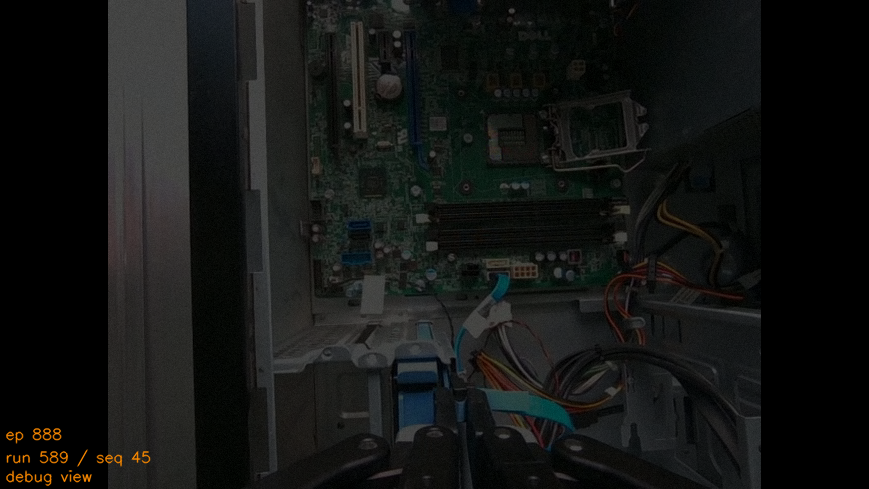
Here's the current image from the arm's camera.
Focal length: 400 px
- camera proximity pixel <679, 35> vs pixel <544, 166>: pixel <679, 35>
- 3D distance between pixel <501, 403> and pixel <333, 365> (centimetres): 19.5
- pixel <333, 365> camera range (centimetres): 31.6
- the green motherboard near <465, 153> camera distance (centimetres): 31.4
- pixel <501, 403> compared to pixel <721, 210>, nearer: pixel <501, 403>
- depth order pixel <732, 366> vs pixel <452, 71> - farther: pixel <452, 71>
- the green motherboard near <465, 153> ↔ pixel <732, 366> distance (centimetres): 21.8
